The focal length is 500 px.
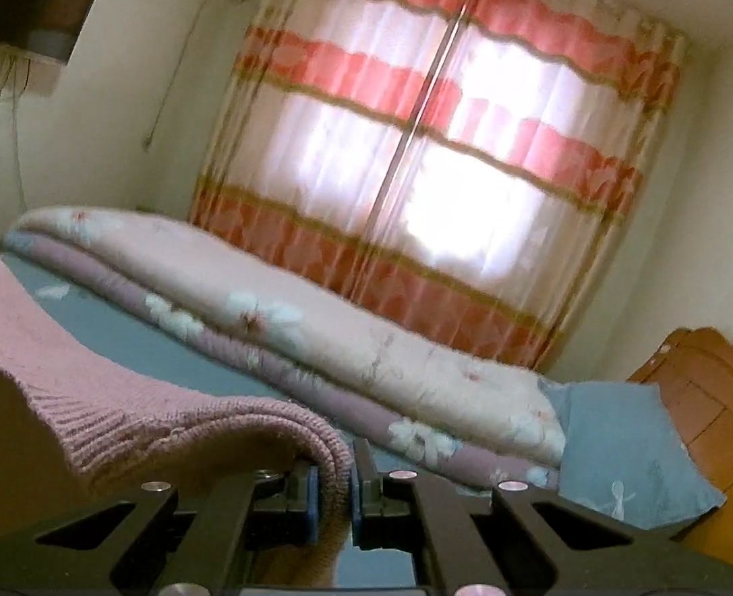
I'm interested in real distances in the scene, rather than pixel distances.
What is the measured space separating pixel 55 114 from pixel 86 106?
19.8 cm

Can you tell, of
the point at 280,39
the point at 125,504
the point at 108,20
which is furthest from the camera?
the point at 280,39

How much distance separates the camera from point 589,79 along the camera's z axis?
7.381 ft

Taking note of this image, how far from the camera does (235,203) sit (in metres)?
2.764

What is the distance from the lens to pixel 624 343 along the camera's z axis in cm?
223.1

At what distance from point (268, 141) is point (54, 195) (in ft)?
3.905

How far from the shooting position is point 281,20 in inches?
100.10

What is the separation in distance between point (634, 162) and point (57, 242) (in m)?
2.551

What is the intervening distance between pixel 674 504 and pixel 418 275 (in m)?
1.867

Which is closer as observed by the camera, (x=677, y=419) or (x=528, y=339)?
(x=677, y=419)

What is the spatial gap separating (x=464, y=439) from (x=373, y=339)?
344mm

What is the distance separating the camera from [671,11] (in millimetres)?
1959

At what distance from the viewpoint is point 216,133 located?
272.9 centimetres

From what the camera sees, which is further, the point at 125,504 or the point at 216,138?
the point at 216,138

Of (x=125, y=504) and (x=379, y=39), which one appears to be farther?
(x=379, y=39)

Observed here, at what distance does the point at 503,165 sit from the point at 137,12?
6.487 feet

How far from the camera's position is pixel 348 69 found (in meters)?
2.520

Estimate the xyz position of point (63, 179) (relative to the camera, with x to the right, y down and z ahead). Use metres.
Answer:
(-1.429, -0.597, 2.048)

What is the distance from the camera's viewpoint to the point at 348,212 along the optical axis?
2629 millimetres

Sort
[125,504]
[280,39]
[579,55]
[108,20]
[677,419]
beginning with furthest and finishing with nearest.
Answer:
[280,39]
[579,55]
[108,20]
[677,419]
[125,504]

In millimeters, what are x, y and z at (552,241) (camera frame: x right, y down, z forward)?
(946, -297, 2431)

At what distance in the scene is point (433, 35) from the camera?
7.856ft

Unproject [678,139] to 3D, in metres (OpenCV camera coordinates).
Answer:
(1.669, -0.871, 2.224)
